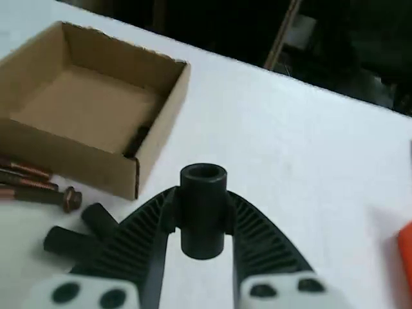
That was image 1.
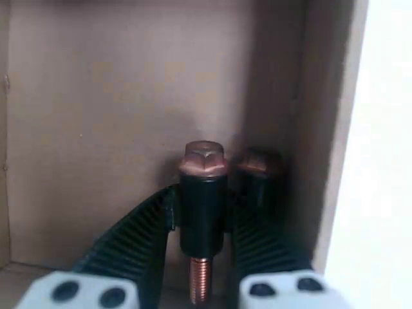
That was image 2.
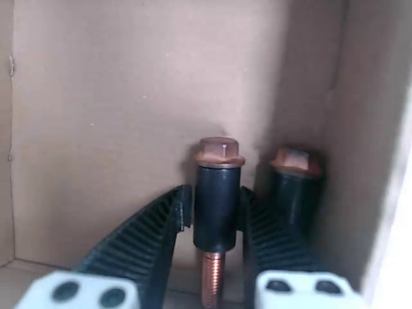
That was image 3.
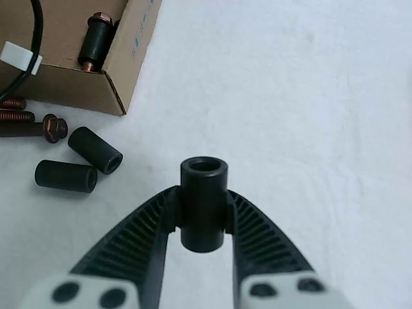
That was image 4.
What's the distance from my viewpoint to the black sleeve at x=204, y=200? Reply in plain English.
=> Relative to the camera, the black sleeve at x=204, y=200 sits at a depth of 11.8 cm.
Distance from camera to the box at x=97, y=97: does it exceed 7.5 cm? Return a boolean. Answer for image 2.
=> True
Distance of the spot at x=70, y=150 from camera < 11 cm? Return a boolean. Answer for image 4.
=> False
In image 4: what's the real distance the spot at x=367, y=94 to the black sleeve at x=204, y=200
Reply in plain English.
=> The spot at x=367, y=94 and the black sleeve at x=204, y=200 sit about 18.8 cm from each other.
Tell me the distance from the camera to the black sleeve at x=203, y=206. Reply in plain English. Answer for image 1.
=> The camera depth at the black sleeve at x=203, y=206 is 11.5 cm.
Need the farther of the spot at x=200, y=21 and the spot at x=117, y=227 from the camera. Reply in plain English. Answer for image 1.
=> Between the spot at x=200, y=21 and the spot at x=117, y=227, the greater distance from the camera belongs to the spot at x=200, y=21.
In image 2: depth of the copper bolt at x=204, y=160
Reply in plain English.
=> Along the camera's viewing axis, the copper bolt at x=204, y=160 is 11.5 cm out.
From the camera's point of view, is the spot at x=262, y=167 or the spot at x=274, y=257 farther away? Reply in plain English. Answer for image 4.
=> Of the spot at x=274, y=257 and the spot at x=262, y=167, the more remote from the camera is the spot at x=262, y=167.
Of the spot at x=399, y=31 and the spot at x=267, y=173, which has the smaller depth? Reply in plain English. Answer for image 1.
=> Comparing how far the spot at x=399, y=31 and the spot at x=267, y=173 are from the camera, the nearer is the spot at x=267, y=173.
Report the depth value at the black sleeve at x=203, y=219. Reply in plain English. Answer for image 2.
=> The distance between the lens and the black sleeve at x=203, y=219 is 11.8 cm.
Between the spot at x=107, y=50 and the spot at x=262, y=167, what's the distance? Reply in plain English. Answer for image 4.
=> A string stretched from the spot at x=107, y=50 to the spot at x=262, y=167 would measure 15.0 cm.
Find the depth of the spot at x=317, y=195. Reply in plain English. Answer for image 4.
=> The depth of the spot at x=317, y=195 is 20.4 cm.
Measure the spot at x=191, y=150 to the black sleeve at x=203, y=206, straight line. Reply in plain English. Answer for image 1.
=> The black sleeve at x=203, y=206 lies at a distance from the spot at x=191, y=150 of about 19.5 cm.
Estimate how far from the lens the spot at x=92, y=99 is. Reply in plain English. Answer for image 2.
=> The distance between the lens and the spot at x=92, y=99 is 14.4 cm.
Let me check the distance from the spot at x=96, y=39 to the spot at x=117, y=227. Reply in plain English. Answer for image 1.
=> From the spot at x=96, y=39 to the spot at x=117, y=227 it is 29.2 cm.
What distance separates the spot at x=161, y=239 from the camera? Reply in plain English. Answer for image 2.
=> The spot at x=161, y=239 sits 10.5 cm from the camera.
